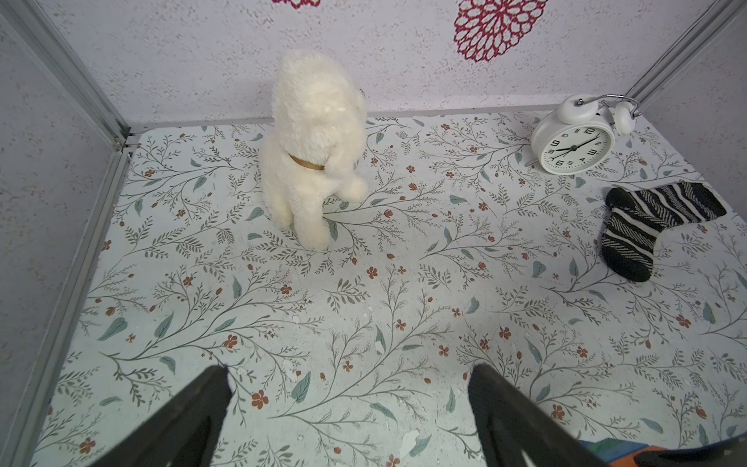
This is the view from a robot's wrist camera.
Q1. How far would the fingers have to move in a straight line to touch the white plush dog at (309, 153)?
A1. 9.4 inches.

